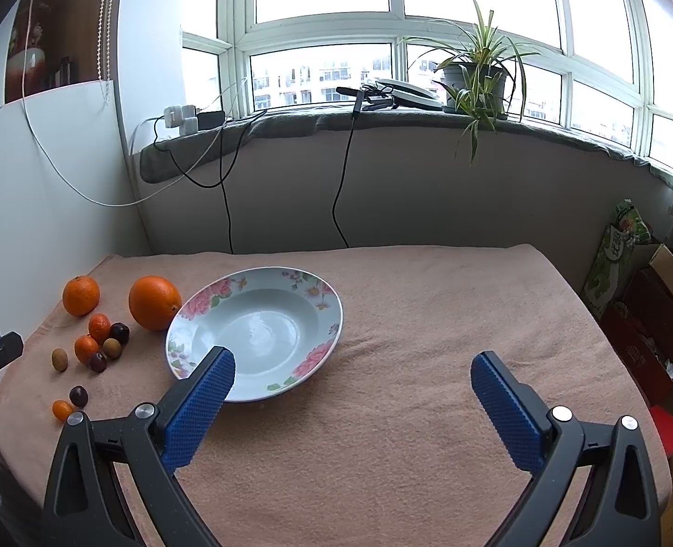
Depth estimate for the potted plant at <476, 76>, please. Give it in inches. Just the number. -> 12.1
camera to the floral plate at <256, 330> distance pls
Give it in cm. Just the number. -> 28.4
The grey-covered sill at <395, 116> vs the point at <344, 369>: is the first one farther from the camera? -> Yes.
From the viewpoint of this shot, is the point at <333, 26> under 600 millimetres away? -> No.
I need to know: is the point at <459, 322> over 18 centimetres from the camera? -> Yes.
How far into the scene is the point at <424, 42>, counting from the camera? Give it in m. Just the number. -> 0.865
